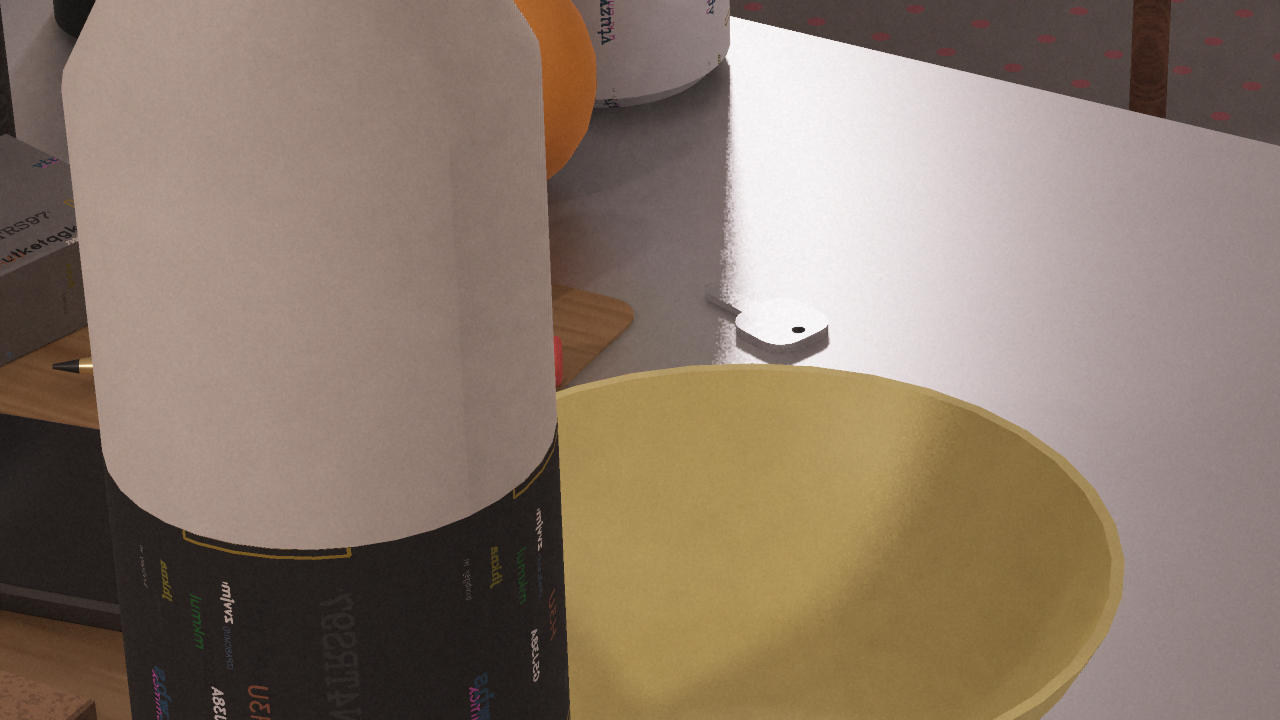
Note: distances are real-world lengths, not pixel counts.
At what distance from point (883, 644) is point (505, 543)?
0.23 m

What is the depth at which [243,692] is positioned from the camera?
2.410 feet

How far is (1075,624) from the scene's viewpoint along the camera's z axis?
90.4cm

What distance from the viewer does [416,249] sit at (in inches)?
27.15

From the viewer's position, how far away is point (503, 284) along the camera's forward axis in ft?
2.33

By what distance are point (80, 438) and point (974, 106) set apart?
324mm

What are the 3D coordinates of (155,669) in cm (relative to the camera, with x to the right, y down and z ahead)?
(-9.3, 6.0, 74.8)

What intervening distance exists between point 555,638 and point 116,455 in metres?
0.10

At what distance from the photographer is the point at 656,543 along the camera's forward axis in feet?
3.19

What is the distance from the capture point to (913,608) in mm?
954

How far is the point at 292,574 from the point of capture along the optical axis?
718 millimetres

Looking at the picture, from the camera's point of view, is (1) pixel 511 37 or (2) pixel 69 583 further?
(2) pixel 69 583

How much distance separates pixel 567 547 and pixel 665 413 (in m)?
0.04

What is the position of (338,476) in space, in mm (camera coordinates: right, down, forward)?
(-55, 21, 707)

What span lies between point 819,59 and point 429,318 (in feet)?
1.83

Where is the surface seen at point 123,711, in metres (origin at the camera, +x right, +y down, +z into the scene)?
(-0.125, 0.085, 0.938)

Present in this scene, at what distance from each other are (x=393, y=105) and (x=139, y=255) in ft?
0.18

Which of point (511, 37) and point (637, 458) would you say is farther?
point (637, 458)

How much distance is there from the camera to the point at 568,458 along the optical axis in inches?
38.25

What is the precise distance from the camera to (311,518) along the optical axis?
2.334ft

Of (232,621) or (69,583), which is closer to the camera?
(232,621)
